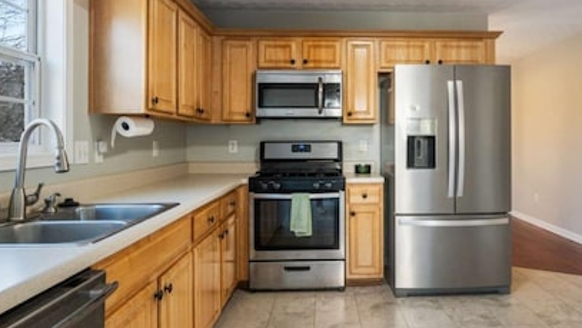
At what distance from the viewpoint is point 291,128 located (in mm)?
4173

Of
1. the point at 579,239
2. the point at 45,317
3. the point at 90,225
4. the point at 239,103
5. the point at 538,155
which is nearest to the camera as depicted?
the point at 45,317

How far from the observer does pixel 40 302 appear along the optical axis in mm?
1127

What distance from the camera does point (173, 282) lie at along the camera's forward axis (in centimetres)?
205

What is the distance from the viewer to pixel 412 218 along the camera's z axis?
3.38m

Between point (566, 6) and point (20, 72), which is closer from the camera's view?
point (20, 72)

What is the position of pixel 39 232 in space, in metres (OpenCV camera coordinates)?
(-0.97, 0.27, 1.89)

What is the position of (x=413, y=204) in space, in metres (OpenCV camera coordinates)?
(0.97, 0.31, 3.38)

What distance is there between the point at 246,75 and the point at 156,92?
1.31 meters

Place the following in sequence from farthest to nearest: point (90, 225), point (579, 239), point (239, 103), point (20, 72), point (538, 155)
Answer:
point (538, 155), point (579, 239), point (239, 103), point (20, 72), point (90, 225)

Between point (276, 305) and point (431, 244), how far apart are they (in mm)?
1263

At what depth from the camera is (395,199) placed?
3.41 m

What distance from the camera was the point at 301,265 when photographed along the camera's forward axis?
3.63 metres

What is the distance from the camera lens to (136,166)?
313 centimetres

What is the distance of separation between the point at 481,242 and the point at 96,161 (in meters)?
2.74

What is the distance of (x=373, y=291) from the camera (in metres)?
3.56

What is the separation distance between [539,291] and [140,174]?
3151 mm

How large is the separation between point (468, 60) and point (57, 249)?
3.48 m

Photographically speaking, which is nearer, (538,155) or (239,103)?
(239,103)

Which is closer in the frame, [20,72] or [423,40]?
[20,72]

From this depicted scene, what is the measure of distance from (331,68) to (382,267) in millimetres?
1760

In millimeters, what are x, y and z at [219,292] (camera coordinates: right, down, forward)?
(-442, 823, 2939)

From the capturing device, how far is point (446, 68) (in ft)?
10.8
